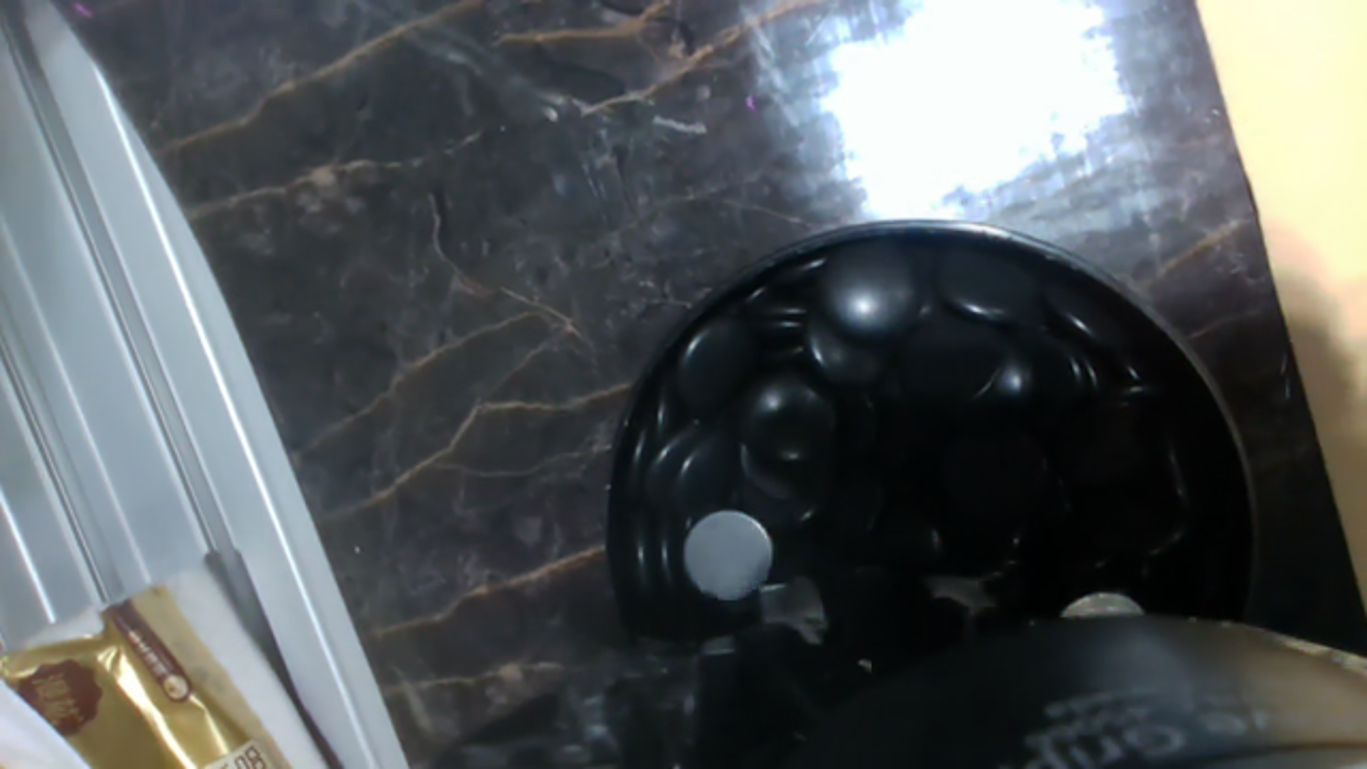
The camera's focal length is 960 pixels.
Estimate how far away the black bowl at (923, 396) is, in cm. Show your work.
Actual size: about 12.0 cm
Edge pixels: (618, 434), (1235, 434)
Apparent size = 1235 - 618 = 617 px
Depth = focal length * actual size / apparent size = 960 * 12.0 / 617 = 18.7 cm
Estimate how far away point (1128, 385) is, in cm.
19.0
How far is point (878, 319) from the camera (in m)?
0.199
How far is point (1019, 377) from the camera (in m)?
0.196
